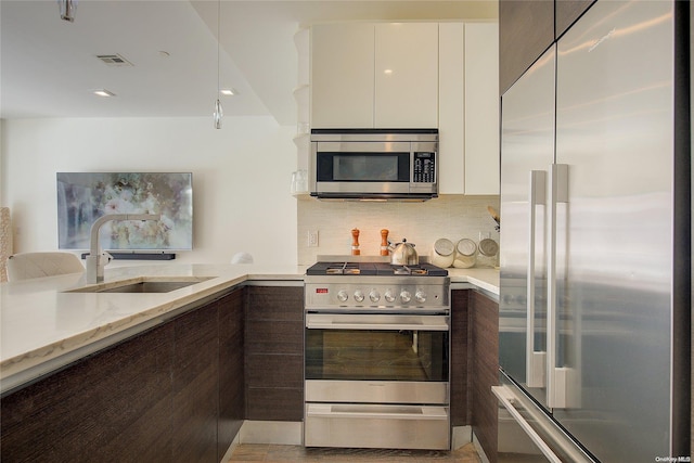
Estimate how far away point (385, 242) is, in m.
2.600
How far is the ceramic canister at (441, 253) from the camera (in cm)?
251.0
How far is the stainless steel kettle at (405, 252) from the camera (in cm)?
237.7
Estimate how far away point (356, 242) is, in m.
2.625
